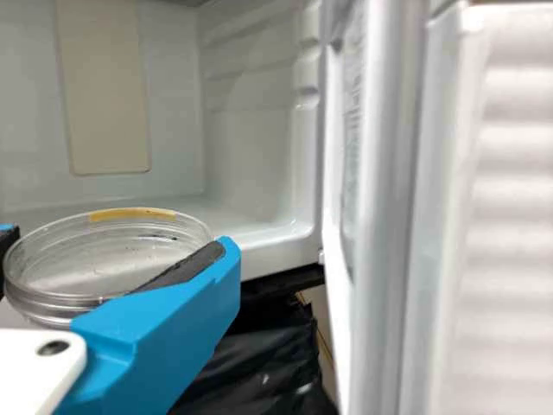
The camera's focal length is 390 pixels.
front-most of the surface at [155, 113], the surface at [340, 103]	surface at [340, 103]
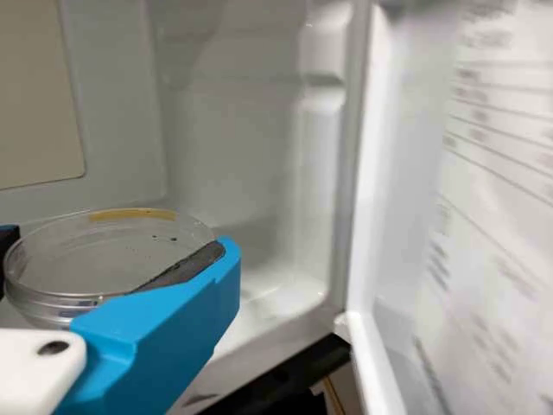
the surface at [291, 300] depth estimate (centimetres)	28.6
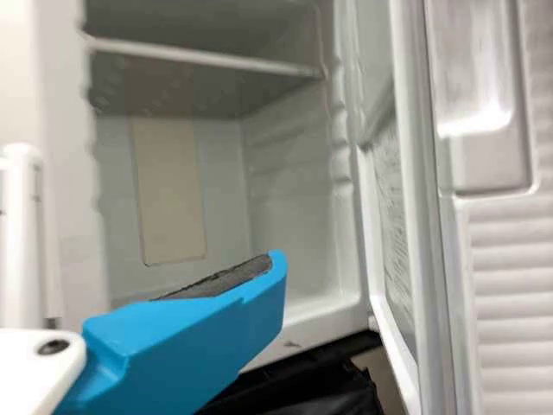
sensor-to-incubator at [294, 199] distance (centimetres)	56.5
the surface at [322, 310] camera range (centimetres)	43.4
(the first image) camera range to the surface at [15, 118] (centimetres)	46.7
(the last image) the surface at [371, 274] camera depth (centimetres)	43.7
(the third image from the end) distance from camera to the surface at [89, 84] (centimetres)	50.5
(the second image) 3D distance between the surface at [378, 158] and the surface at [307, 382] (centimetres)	16.4
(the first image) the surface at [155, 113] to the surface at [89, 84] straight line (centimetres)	9.0
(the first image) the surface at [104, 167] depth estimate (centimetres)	52.8
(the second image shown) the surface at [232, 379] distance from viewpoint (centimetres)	23.8
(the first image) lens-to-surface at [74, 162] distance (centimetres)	50.8
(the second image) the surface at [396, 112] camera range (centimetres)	20.9
